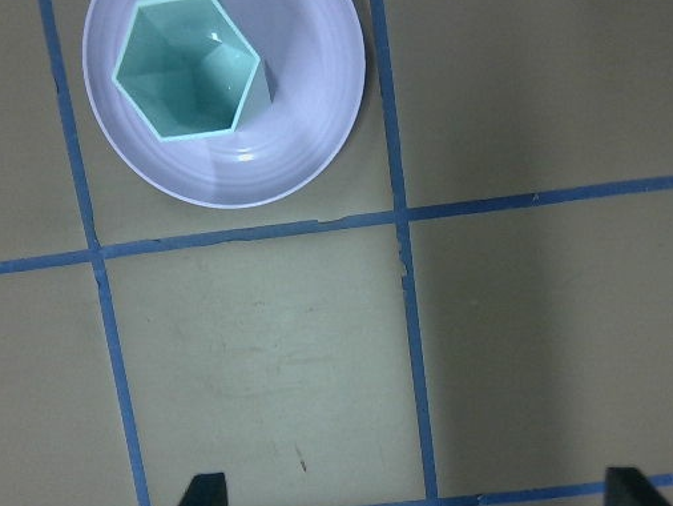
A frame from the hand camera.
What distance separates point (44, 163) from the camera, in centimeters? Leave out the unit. 49.1
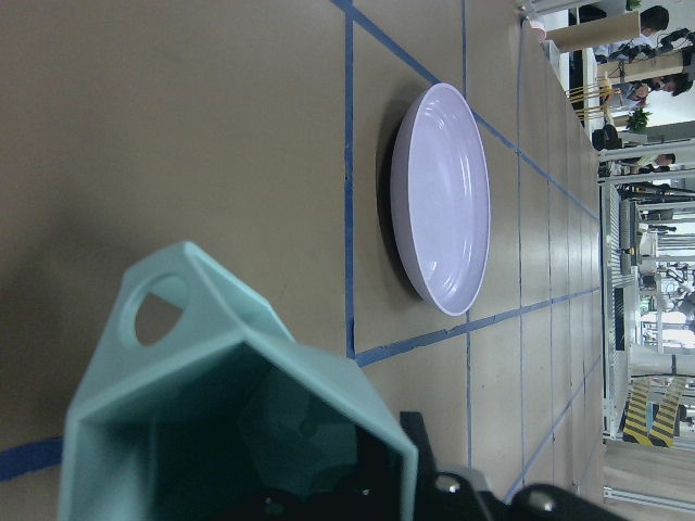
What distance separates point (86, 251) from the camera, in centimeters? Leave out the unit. 18.2
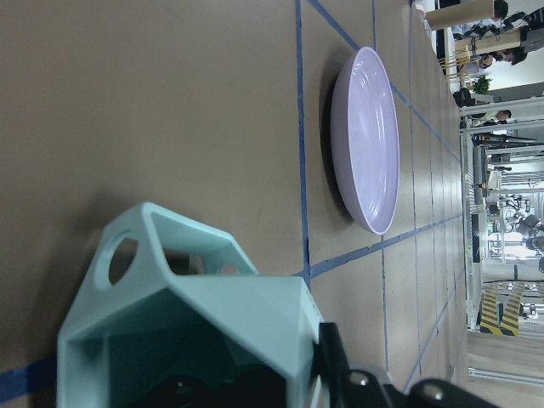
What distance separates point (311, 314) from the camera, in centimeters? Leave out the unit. 18.5
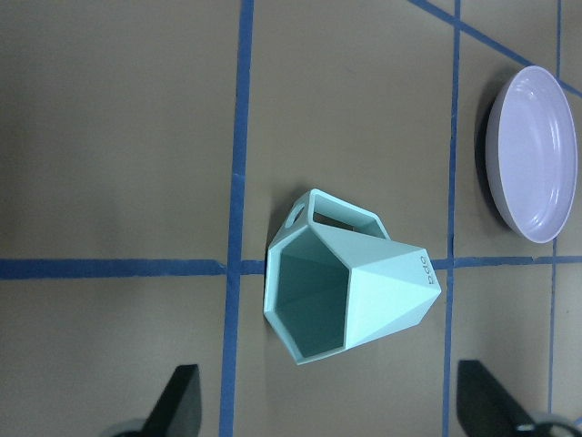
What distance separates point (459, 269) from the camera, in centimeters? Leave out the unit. 42.8
